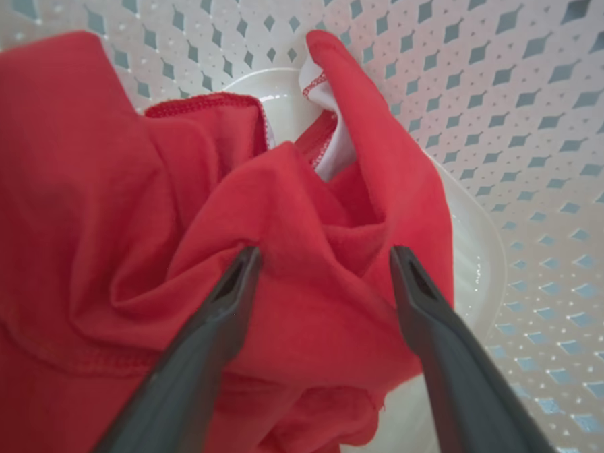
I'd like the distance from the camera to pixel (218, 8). 0.128 meters
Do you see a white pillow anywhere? no
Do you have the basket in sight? yes
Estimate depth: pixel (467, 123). 0.139 meters
